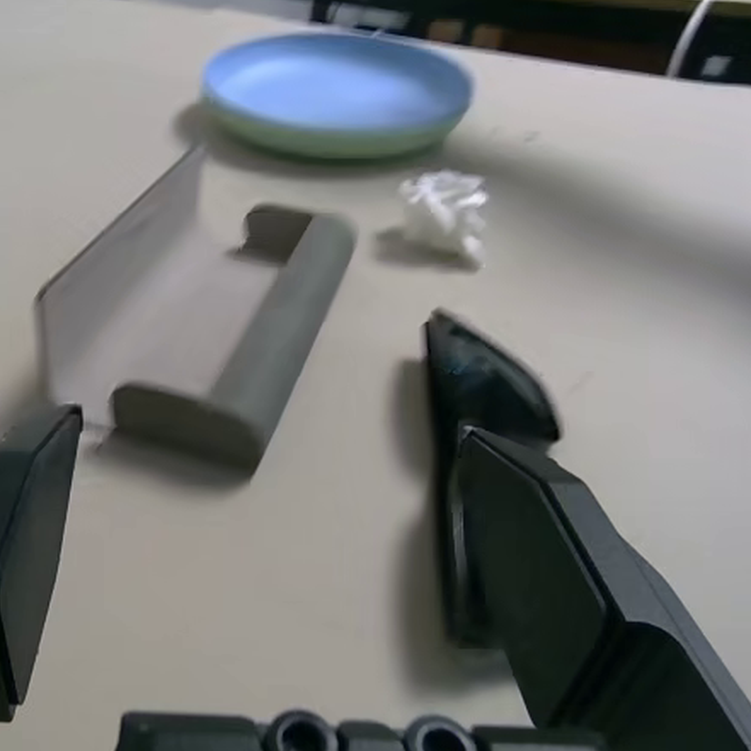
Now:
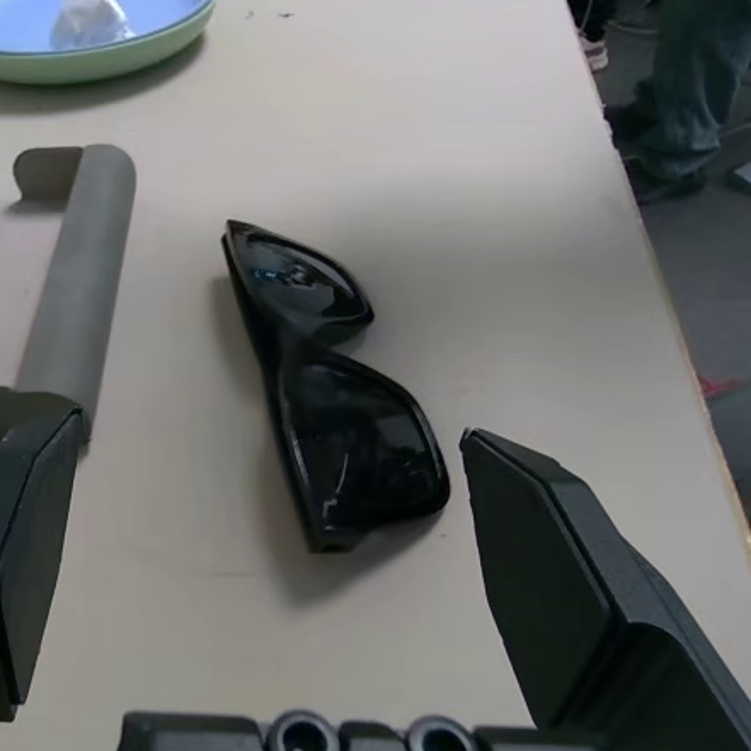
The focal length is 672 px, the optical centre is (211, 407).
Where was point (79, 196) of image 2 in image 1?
[300, 254]
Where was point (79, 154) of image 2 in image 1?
[308, 218]
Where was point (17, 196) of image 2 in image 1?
[241, 242]
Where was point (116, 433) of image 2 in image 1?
[280, 471]
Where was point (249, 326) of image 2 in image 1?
[431, 410]
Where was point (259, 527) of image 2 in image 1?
[395, 598]
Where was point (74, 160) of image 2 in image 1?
[302, 223]
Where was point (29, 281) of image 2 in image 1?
[235, 317]
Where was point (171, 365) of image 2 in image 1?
[346, 425]
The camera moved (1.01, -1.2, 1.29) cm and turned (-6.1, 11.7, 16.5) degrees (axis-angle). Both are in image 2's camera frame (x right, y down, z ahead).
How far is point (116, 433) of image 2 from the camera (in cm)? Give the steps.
Same point in image 1: (280, 471)
Lens distortion: small
Without the rotation = (280, 471) rotated by (6.1, -11.7, -16.5) degrees = (149, 398)
Parallax in y = 398 − 433 = -35 px
Pixels from centre = 398 − 407 = -9 px
Depth = (focal length × move down − pixels from centre × move ahead) ÷ parallax = (672 × (-1.2) − (-9) × 1.29) ÷ (-35) = (-806.4 − (-11.61)) ÷ (-35) = -794.79 ÷ (-35) = 22.7 cm
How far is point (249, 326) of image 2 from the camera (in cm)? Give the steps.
Same point in image 1: (431, 410)
Lens distortion: small
Without the rotation = (431, 410) rotated by (6.1, -11.7, -16.5) degrees = (272, 299)
Parallax in y = 299 − 326 = -27 px
Pixels from centre = 299 − 407 = -108 px
Depth = (focal length × move down − pixels from centre × move ahead) ÷ parallax = (672 × (-1.2) − (-108) × 1.29) ÷ (-27) = (-806.4 − (-139.32)) ÷ (-27) = -667.08 ÷ (-27) = 24.7 cm
